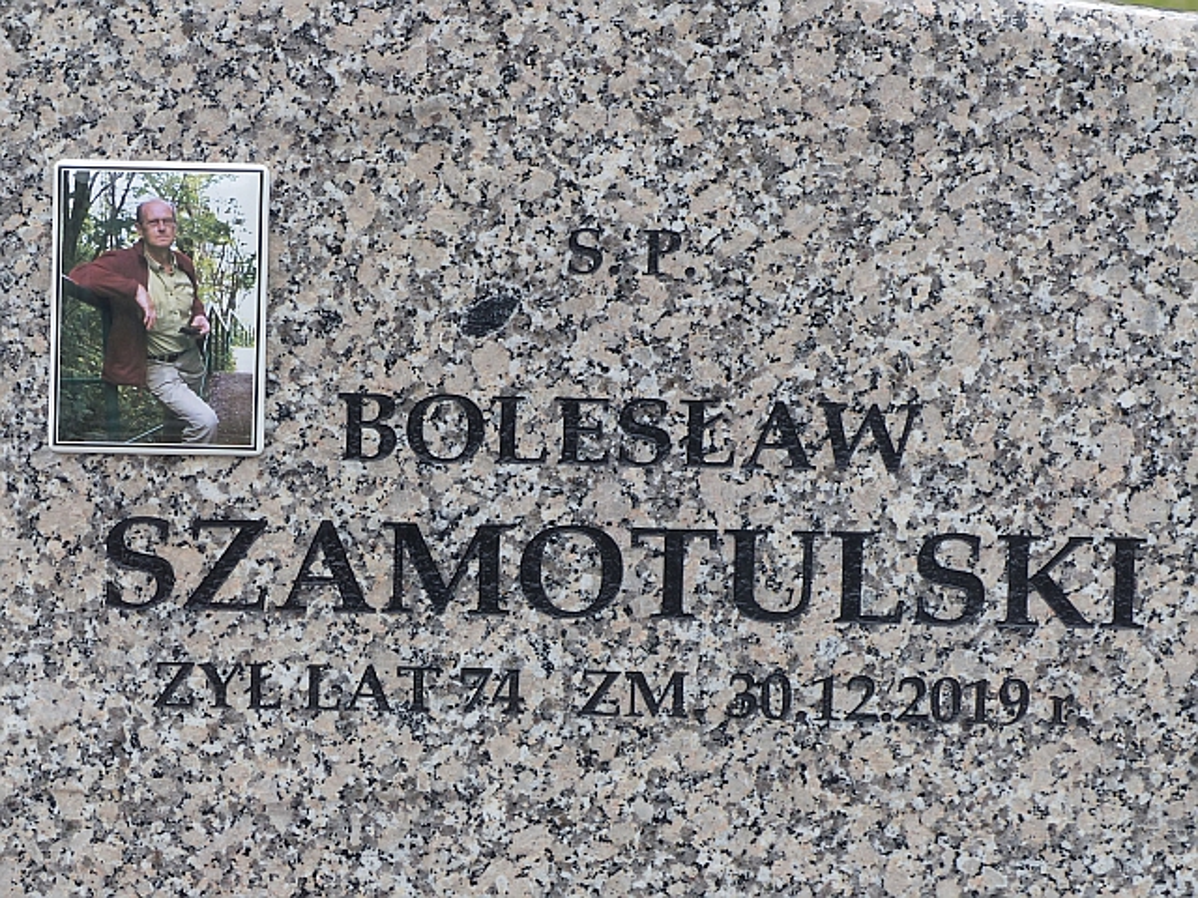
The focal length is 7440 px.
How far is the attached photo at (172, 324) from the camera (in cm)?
375.5
